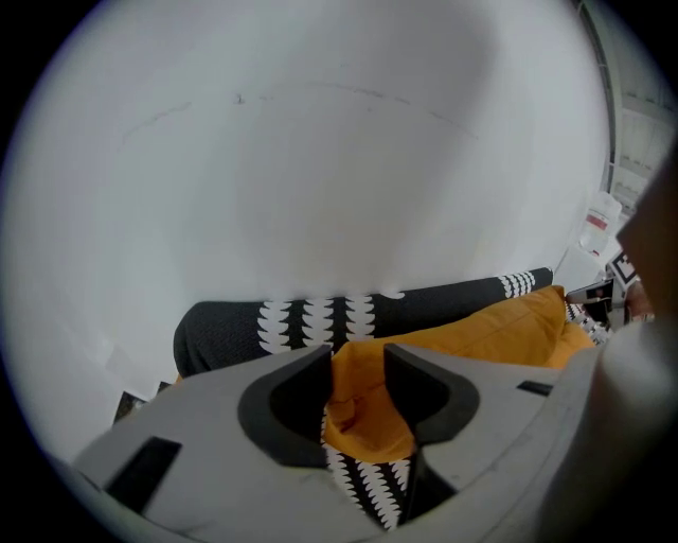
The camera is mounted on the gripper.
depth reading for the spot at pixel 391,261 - 246 mm
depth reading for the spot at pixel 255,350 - 195 mm
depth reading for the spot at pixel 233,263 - 188 mm
